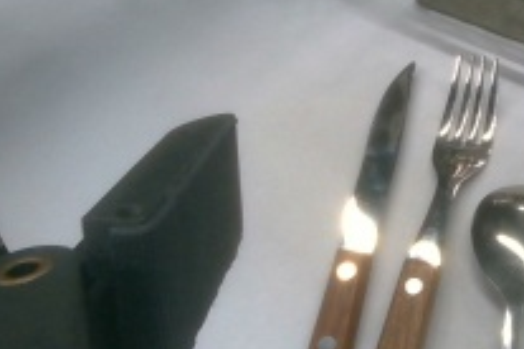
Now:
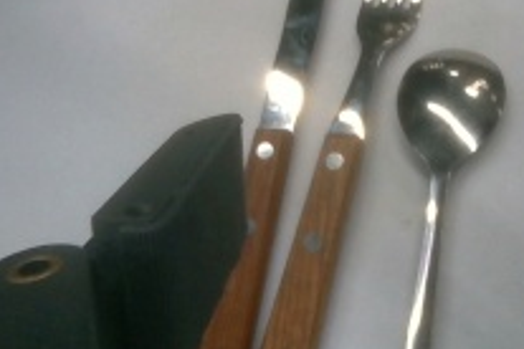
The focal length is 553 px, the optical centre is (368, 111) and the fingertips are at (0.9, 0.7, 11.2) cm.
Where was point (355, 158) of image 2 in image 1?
[433, 284]
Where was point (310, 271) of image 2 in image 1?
out of view
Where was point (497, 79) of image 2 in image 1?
out of view
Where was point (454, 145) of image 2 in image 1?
out of view
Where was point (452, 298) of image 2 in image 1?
out of view
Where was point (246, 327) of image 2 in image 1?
out of view
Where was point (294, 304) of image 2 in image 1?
out of view
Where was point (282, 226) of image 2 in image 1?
[360, 347]
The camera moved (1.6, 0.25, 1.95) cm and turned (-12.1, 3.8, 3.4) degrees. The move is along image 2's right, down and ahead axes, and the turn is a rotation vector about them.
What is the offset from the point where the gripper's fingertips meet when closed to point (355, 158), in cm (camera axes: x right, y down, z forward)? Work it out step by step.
Match in image 1: (433, 284)
Lens distortion: small
Without the rotation = (433, 284) rotated by (12.1, -3.8, -3.4) degrees = (400, 159)
Parallax in x = 400 − 355 = 45 px
Pixels from centre = 400 − 368 = 32 px
Depth = (focal length × move right − pixels from centre × move ahead) / parallax = (553 × 1.6 − 32 × 1.95) / 45 = (884.8 − 62.4) / 45 = 822.4 / 45 = 18.3 cm
Right of the camera = (x − centre x) × depth / focal length = (355 − 368) × 18.3 / 553 = -0.4 cm
Down from the camera = (y − centre y) × depth / focal length = (158 − 111) × 18.3 / 553 = 1.6 cm
Offset = (right, down, depth) − fingertips = (-0.4, 1.6, 18.3) − (0.9, 0.7, 11.2) = (-1.3, 0.9, 7.1) cm
Between the fingers? no
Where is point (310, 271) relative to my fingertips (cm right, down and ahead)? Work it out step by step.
Match in image 1: out of view, so can't triangulate
Depth ≈ 16.1 cm
Right of the camera = (x − centre x) × depth / focal length = (310 − 368) × 16.1 / 553 = -1.7 cm
Down from the camera = (y − centre y) × depth / focal length = (271 − 111) × 16.1 / 553 = 4.7 cm
Offset = (right, down, depth) − fingertips = (-1.7, 4.7, 16.1) − (0.9, 0.7, 11.2) = (-2.6, 4.0, 4.9) cm
Between the fingers? no
